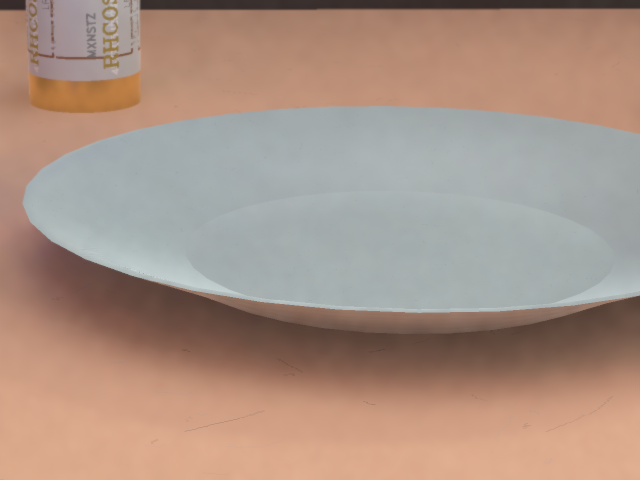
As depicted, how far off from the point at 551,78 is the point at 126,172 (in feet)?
1.05

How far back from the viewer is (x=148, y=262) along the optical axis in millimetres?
623

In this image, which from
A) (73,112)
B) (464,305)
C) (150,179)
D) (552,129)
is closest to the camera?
(464,305)

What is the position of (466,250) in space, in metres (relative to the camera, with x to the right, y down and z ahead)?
(0.051, 0.004, 0.659)

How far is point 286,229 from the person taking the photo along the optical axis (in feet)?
2.23

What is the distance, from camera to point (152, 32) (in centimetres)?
105.8

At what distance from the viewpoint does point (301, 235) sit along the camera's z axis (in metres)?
0.67

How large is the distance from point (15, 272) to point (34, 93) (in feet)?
0.82

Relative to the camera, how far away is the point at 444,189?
73.1 cm

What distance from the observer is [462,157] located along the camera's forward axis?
74.9cm

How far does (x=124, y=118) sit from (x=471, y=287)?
285mm

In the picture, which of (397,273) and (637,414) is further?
(397,273)

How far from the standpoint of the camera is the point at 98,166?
2.284 feet

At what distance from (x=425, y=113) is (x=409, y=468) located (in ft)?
0.99

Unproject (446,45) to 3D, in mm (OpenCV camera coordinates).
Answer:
(69, -106, 1032)

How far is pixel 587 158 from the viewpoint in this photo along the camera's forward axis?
732 millimetres

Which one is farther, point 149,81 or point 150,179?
point 149,81
